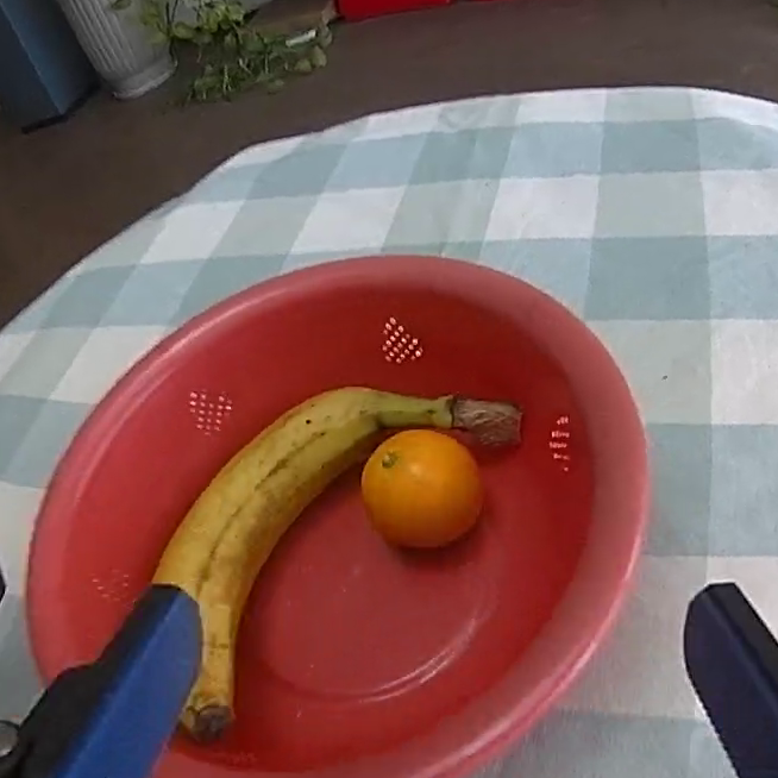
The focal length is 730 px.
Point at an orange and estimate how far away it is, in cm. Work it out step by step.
Position in the image: (421, 488)
Endpoints: (362, 488), (482, 488)
Apparent span = 482 - 362 = 120 px
True span ≈ 3.9 cm
Depth = focal length * true span / apparent span = 730 * 3.9 / 120 = 23.7 cm
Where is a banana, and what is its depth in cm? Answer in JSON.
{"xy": [269, 483], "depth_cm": 24.8}
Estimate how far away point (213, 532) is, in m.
0.23
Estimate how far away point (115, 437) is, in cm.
24.7
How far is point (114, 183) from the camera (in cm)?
167.6
